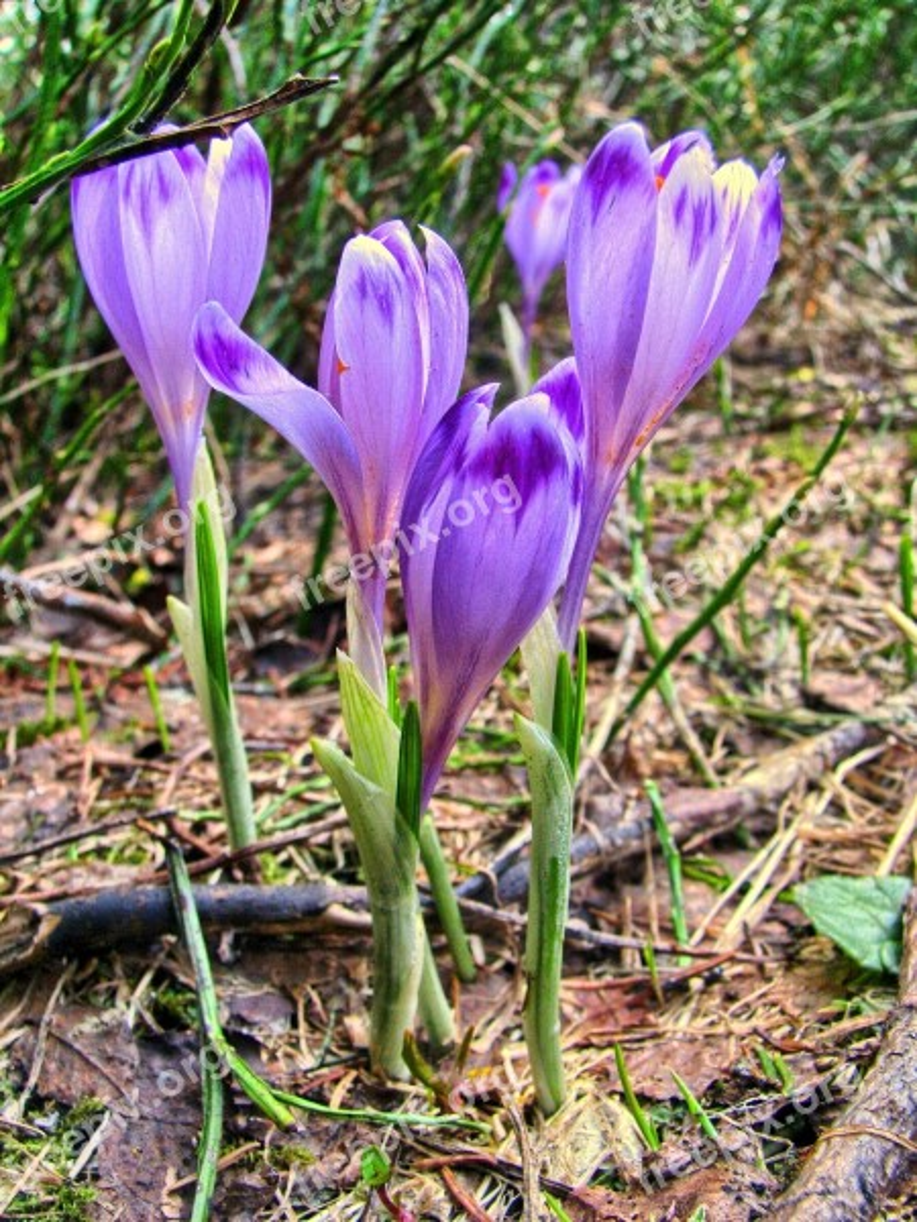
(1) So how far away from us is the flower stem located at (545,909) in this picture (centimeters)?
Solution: ~22.3 centimeters
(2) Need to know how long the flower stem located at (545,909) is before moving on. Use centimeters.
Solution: ~4.9 centimeters
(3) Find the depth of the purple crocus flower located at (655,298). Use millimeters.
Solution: ~199 millimeters
